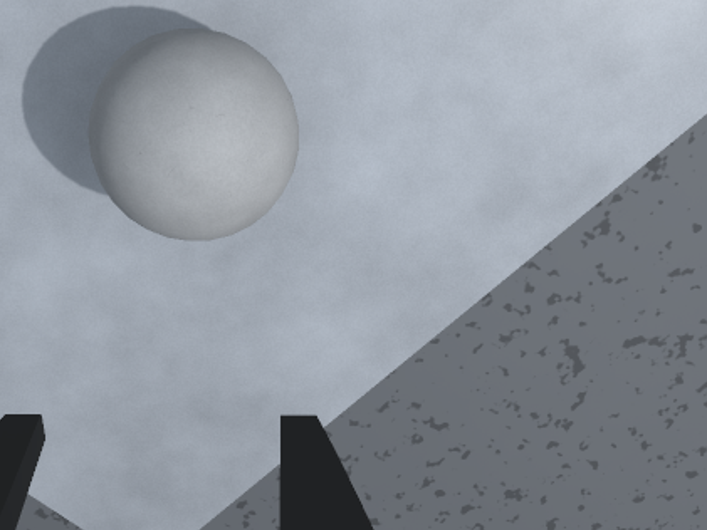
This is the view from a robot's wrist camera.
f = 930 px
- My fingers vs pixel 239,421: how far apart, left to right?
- Right: 0.5cm.
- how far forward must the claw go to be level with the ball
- 10.7cm.
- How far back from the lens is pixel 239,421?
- 39.5cm.
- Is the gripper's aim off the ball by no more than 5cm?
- Yes.
